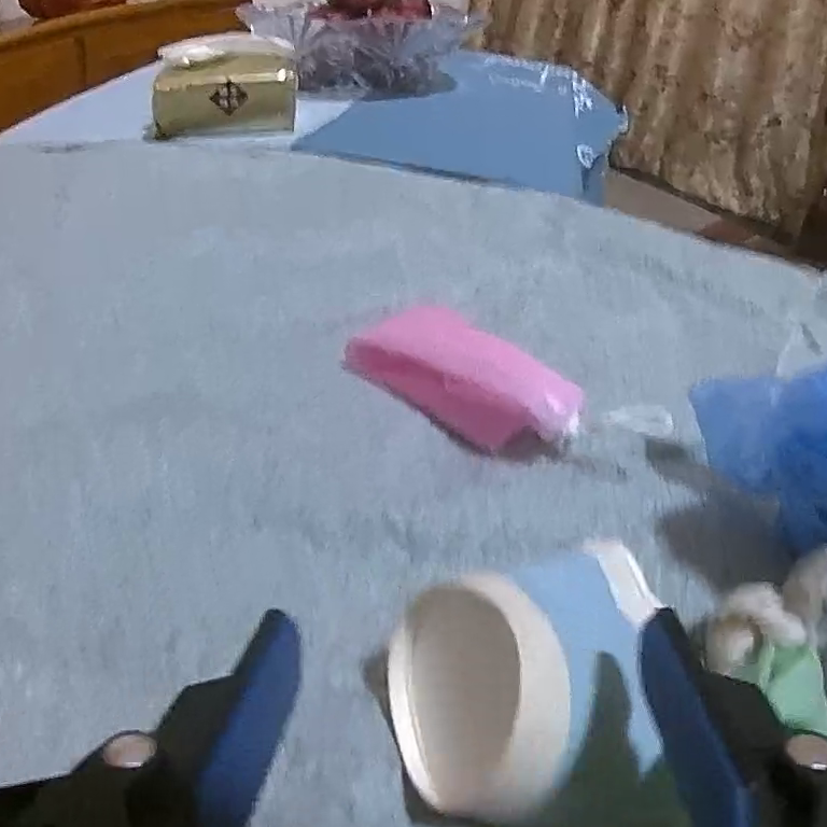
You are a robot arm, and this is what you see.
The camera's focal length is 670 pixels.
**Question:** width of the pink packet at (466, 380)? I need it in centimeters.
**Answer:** That'd be about 3.7 cm.

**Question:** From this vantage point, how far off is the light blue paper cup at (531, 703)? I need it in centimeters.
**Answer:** About 11.3 cm from the camera.

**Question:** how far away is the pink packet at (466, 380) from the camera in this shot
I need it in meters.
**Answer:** Close to 0.220 m.

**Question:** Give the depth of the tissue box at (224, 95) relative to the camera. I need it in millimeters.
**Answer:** It's about 426 mm away.

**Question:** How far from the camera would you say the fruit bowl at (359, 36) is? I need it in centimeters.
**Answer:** That's 51.1 cm.

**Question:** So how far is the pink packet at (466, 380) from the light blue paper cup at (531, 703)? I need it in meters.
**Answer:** It comes to 0.129 m.

